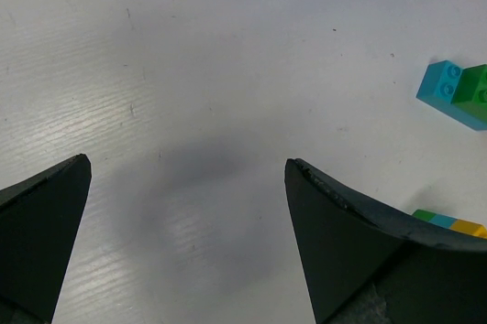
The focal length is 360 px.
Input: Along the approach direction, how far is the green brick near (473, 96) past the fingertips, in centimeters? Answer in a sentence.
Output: The fingertips would come level with the green brick near (473, 96) after a forward move of 10.1 centimeters.
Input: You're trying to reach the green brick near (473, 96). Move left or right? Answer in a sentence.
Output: Horizontally, the green brick near (473, 96) is offset from the gripper to the right.
